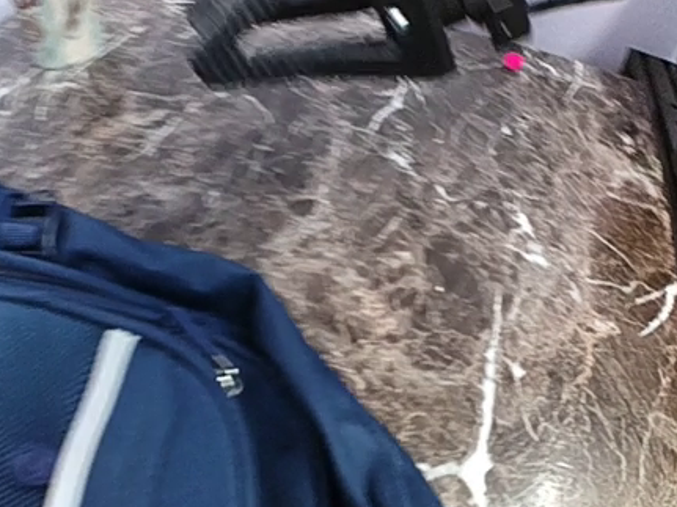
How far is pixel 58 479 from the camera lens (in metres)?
0.134

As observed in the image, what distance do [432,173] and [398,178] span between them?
0.024 metres

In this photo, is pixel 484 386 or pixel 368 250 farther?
pixel 368 250

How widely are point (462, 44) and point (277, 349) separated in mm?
402

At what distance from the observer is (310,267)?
29.0 cm

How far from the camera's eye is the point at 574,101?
0.418 metres

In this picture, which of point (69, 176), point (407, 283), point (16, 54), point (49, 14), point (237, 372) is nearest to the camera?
point (237, 372)

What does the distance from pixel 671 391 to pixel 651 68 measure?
0.389m

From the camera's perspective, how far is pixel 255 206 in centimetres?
31.9

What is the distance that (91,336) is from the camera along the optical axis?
0.545 feet

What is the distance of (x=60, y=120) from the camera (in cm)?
37.9

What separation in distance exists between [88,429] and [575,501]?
0.666 feet

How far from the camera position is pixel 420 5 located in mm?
144

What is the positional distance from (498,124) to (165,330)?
304 mm

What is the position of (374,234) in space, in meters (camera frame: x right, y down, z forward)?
(0.021, -0.011, 0.308)

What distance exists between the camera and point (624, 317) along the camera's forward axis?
0.276 m

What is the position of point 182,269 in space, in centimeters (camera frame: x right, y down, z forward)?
(-5.8, 0.6, 19.6)

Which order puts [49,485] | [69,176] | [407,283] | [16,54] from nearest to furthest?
[49,485] → [407,283] → [69,176] → [16,54]

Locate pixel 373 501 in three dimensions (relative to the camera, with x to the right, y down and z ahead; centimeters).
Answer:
(1.0, 6.8, 13.8)

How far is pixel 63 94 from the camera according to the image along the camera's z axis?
40.2 centimetres

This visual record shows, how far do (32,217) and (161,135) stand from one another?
15.9 cm

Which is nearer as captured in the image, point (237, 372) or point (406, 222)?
point (237, 372)

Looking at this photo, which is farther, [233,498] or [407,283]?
[407,283]
